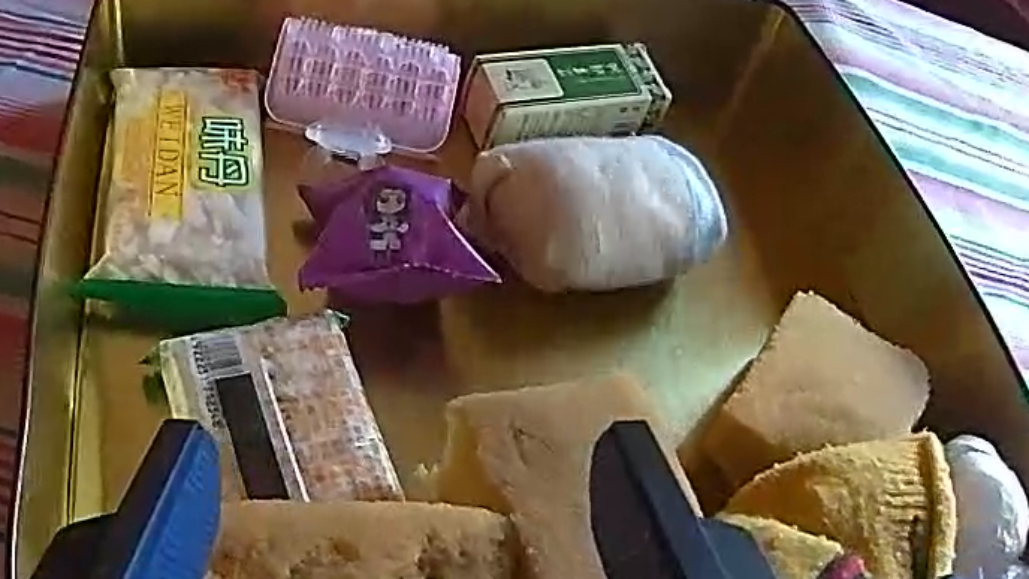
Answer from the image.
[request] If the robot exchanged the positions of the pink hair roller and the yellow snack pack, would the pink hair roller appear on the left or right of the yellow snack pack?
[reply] Left
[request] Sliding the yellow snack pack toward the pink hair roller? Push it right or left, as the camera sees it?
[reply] Right
